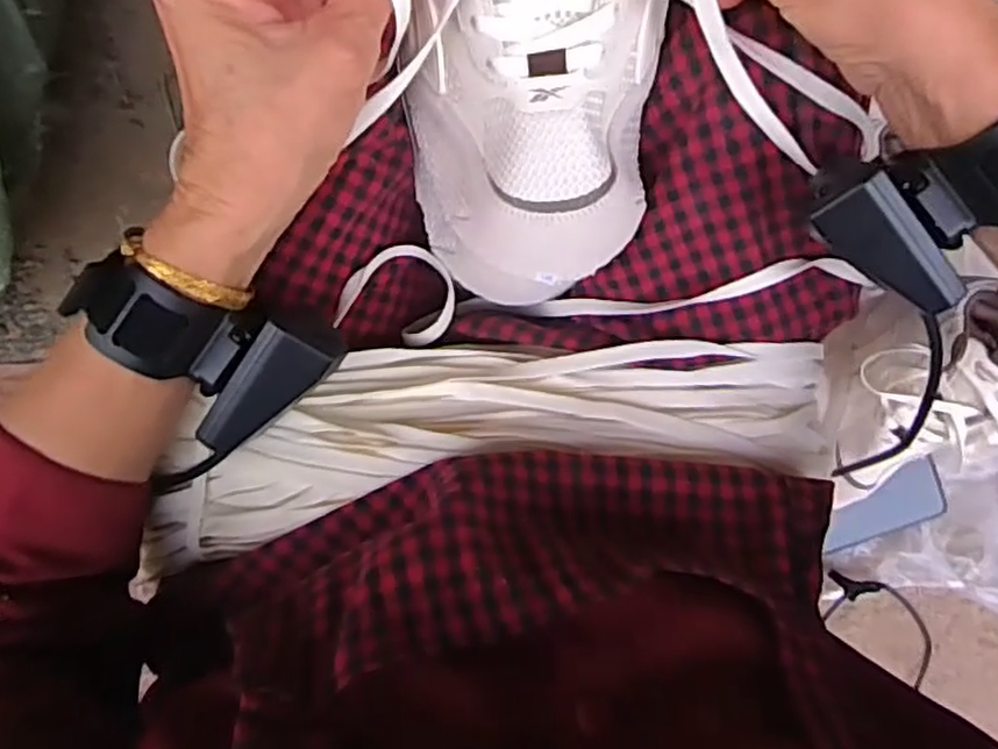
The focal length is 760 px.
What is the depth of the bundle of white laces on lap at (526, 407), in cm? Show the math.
Opposite edges: (158, 497), (828, 394)
Real span ≈ 32.0 cm
Apparent span = √((828 − 158)² + (497 − 394)²) = 678 px
Depth = focal length × real span ÷ apparent span = 760 × 32.0 ÷ 678 = 35.9 cm
